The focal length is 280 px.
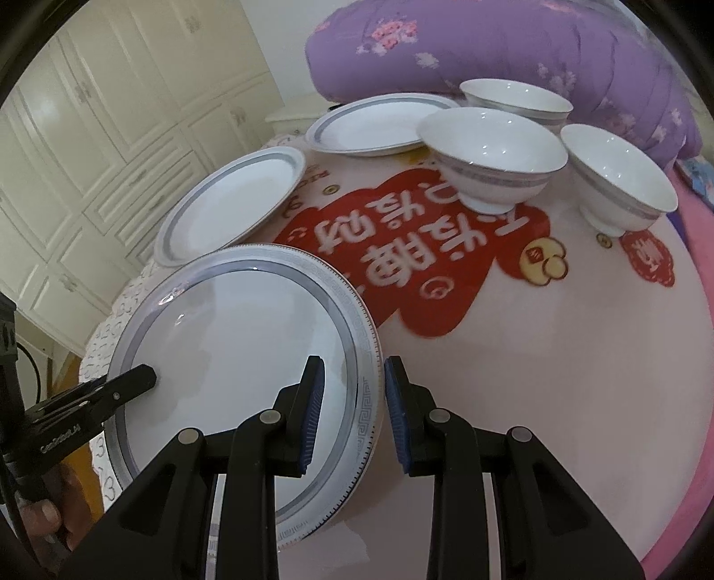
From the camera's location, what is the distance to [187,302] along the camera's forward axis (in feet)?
0.575

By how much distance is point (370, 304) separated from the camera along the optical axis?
0.546ft

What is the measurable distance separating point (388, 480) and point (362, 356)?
64mm

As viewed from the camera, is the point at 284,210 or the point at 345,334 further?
the point at 284,210

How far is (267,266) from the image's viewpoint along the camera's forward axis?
16.3 cm

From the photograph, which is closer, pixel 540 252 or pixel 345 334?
pixel 345 334

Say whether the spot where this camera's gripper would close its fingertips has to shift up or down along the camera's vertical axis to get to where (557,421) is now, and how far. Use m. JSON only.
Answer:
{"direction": "down", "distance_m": 0.028}

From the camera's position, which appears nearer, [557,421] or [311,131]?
[557,421]

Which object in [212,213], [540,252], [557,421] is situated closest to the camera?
[557,421]

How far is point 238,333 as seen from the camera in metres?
0.162

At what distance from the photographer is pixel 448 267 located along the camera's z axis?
6.57 inches

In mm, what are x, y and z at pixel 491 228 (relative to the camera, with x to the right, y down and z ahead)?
(101, -47, 175)

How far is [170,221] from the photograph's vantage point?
272 mm

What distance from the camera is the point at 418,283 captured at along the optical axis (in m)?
0.166

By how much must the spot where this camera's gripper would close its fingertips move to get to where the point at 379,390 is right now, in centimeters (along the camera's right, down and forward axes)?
(1.0, 0.2, -2.5)

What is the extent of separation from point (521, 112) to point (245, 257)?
246 millimetres

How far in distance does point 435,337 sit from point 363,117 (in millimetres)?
325

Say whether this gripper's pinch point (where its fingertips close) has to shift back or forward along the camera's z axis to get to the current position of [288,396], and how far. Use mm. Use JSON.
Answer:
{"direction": "back", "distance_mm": 42}

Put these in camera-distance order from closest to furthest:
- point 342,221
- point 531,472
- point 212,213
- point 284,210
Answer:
point 531,472, point 342,221, point 284,210, point 212,213

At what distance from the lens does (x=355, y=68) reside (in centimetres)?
46.6

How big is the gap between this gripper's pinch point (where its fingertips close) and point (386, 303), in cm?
5.1

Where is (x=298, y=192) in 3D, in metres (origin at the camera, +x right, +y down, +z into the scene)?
(-0.053, -0.102, 0.259)

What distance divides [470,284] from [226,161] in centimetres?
173.6

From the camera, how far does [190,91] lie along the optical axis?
1025mm

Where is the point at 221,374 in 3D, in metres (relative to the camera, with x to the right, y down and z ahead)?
(-0.081, 0.050, 0.152)

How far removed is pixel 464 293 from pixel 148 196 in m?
1.663

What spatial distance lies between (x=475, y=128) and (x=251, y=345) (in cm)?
23.2
